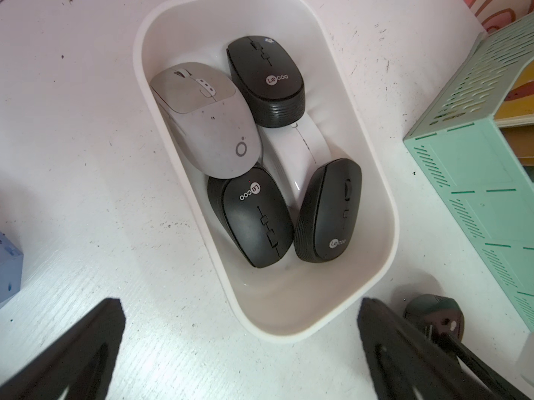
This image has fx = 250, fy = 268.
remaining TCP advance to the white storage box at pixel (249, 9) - 0.20 meters
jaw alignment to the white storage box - 0.01 meters right and 0.11 meters up
